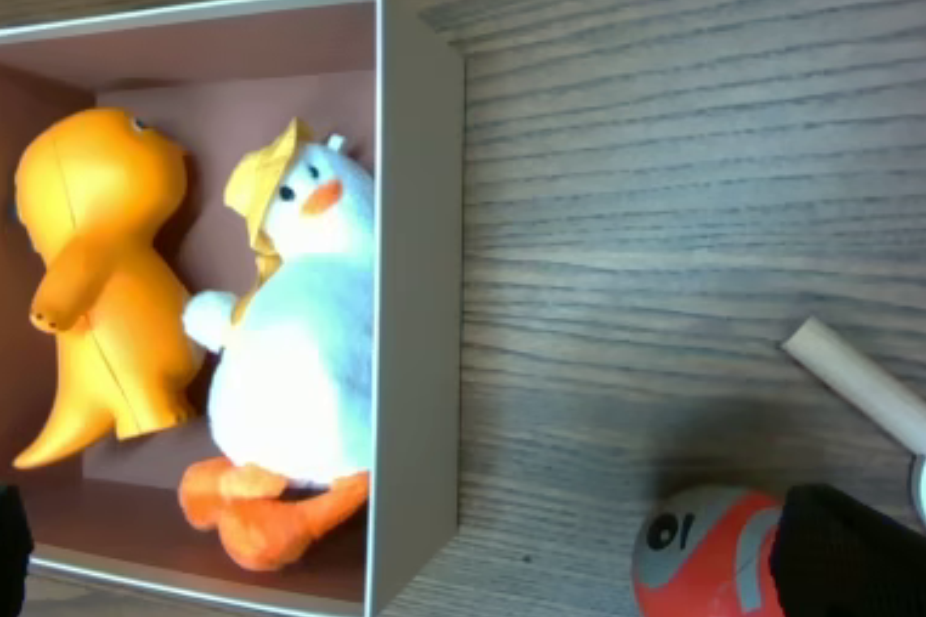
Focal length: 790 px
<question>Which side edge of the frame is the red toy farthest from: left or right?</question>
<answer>left</answer>
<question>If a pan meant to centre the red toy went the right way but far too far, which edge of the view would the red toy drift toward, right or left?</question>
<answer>left</answer>
